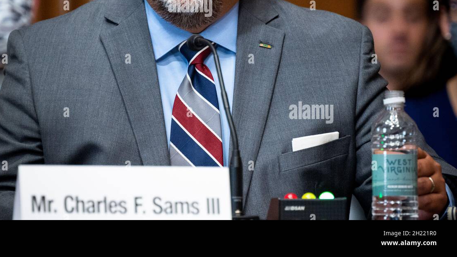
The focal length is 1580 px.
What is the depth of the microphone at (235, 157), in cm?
226.1
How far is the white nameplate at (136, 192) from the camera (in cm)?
213.6
